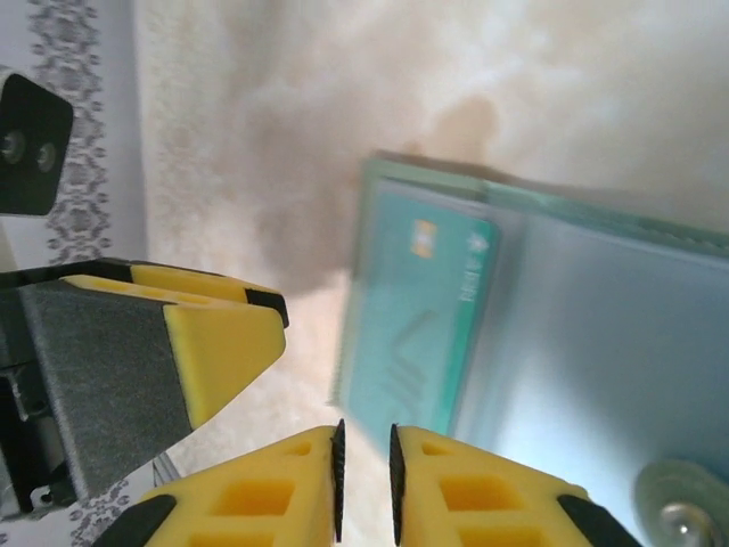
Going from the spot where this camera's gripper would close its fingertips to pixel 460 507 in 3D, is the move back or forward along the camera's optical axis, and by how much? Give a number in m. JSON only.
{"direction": "back", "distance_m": 0.022}

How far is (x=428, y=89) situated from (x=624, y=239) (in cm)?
8.1

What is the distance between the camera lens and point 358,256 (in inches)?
7.14

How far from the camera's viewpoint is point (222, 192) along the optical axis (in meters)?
0.313

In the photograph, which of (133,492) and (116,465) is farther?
(133,492)

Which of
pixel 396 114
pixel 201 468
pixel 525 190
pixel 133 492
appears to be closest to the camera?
pixel 525 190

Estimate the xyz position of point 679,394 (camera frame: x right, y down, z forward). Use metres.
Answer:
(0.059, 0.022, 0.083)

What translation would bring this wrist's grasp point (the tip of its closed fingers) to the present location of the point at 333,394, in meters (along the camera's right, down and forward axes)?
(-0.015, 0.018, 0.112)

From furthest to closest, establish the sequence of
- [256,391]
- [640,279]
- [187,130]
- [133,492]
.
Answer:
[133,492] > [187,130] > [256,391] > [640,279]

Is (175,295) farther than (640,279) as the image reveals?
Yes

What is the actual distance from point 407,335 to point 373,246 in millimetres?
35

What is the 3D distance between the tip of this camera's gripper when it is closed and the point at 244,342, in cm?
5.6

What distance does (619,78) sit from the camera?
0.316 ft

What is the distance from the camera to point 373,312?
160mm

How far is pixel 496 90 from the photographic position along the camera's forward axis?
0.122 meters

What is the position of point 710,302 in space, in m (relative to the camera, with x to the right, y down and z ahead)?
(0.061, 0.004, 0.078)

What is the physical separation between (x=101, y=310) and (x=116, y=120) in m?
0.594

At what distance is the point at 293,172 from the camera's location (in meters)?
0.224

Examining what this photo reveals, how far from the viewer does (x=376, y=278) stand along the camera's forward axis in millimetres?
158

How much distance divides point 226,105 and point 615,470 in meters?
0.292

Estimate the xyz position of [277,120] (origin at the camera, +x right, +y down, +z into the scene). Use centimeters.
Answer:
(-4.6, -8.3, 23.4)

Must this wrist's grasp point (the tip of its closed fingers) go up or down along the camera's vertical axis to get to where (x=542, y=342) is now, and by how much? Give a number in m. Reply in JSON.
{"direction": "up", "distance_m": 0.020}

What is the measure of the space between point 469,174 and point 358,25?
84 mm

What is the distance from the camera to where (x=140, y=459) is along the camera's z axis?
11.8 cm

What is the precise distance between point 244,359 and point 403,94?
10.2 centimetres

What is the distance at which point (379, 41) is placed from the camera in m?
0.162
